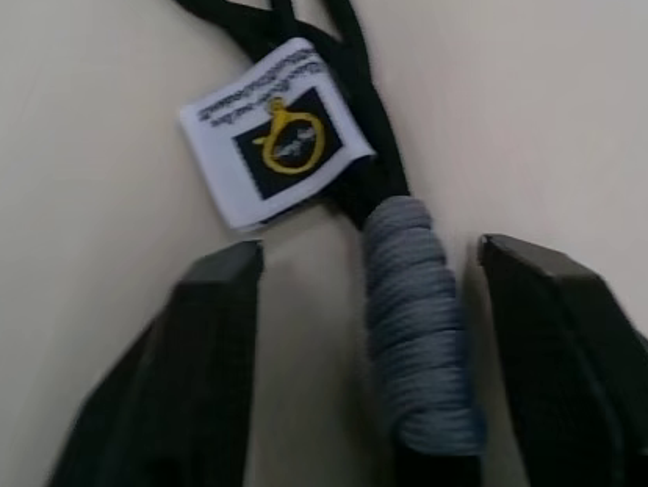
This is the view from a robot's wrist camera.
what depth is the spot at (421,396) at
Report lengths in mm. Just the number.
84

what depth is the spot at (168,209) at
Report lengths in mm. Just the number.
116

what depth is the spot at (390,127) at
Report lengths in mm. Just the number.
113

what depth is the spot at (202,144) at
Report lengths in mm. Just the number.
115

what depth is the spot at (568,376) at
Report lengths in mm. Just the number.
67

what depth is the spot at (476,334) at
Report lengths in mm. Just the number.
98

